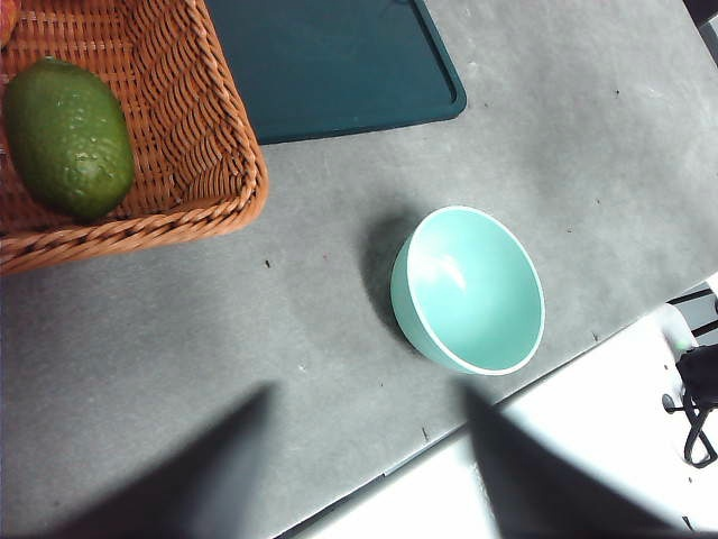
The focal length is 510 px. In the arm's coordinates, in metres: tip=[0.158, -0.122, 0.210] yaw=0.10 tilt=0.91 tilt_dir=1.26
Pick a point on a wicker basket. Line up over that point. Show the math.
Wicker basket: at (213, 135)
Where the gripper would land: (207, 463)
Gap right in the picture ≈ -0.030 m
Gap up in the picture ≈ 0.174 m
Picture right, in the arm's axes = (cos(yaw), sin(yaw)) = (cos(0.10), sin(0.10)) = (0.995, 0.100)
Picture up, in the arm's axes = (-sin(yaw), cos(yaw)) = (-0.100, 0.995)
Move = gap right * picture right + gap up * picture up = -0.030 * (0.995, 0.100) + 0.174 * (-0.100, 0.995) = (-0.047, 0.170) m
Goal = tip + move = (0.158, -0.122) + (-0.047, 0.170) = (0.111, 0.048) m
Distance to move = sqrt((-0.047)^2 + 0.170^2) = 0.176 m
Already lined up (within 0.02 m)? 0.176 >= 0.02, so no
